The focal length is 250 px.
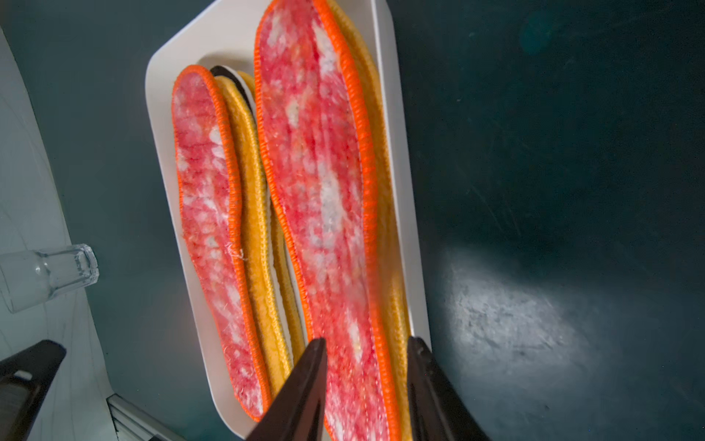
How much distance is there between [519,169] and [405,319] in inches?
3.31

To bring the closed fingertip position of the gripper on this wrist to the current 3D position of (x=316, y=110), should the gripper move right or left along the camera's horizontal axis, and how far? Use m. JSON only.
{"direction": "left", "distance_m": 0.023}

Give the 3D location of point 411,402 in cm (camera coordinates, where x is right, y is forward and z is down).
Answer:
(1.9, 8.6, 6.0)

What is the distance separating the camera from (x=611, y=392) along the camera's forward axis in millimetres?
108

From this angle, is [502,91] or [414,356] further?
[502,91]

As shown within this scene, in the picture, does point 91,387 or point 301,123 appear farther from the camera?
point 91,387

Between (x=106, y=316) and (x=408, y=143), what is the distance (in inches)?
23.98

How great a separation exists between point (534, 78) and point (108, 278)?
0.589 metres

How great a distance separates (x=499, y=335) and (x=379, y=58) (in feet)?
0.458

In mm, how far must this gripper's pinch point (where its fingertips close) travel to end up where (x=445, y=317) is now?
64

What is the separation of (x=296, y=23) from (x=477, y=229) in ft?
0.410

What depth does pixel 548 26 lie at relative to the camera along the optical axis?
0.330ft

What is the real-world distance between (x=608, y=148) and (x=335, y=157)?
0.110 meters

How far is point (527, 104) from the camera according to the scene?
4.23 inches

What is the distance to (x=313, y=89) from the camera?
0.372ft

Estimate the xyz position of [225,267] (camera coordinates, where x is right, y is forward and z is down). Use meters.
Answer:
(-0.090, 0.171, 0.033)

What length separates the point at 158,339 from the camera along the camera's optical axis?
1.128 feet

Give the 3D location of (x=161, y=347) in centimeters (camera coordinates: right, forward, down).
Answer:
(-27.3, 34.5, 17.1)

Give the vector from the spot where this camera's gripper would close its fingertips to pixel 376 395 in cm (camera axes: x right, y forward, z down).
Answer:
(0.5, 2.9, 3.2)

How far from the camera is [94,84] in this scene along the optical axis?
0.321m

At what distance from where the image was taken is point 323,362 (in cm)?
9.1

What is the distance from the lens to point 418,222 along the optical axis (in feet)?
0.453

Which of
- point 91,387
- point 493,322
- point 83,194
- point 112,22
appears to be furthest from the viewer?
point 91,387

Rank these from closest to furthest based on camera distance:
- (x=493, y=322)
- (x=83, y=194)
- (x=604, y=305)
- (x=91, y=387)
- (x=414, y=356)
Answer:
(x=414, y=356), (x=604, y=305), (x=493, y=322), (x=83, y=194), (x=91, y=387)

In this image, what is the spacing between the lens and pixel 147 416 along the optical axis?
42.4 centimetres

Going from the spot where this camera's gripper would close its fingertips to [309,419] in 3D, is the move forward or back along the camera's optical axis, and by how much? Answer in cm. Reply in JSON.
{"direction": "back", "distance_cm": 2.2}

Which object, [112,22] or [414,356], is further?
[112,22]
